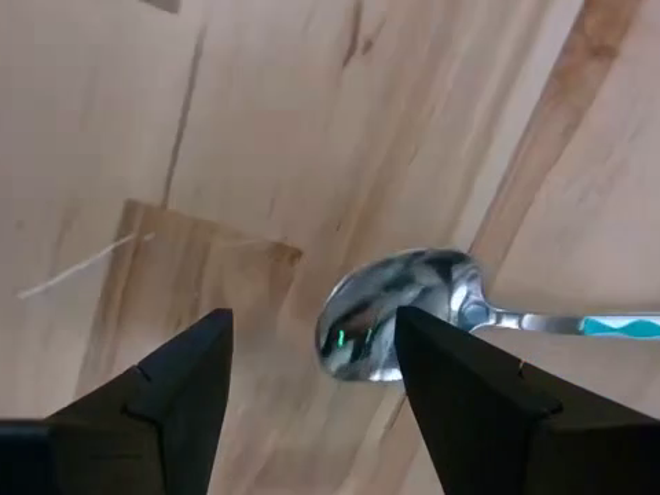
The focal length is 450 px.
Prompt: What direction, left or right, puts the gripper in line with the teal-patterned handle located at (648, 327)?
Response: The teal-patterned handle located at (648, 327)? right.

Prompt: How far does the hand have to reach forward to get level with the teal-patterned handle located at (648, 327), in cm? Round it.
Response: 2 centimetres forward.

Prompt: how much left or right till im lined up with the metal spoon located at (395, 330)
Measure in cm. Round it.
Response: Close to 2 centimetres right.

